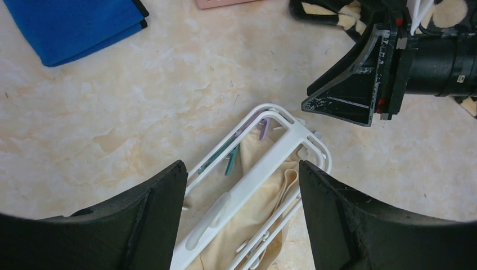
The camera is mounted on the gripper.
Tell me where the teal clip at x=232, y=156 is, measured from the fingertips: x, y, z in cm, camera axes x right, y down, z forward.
(-1.4, 1.0, 19.1)
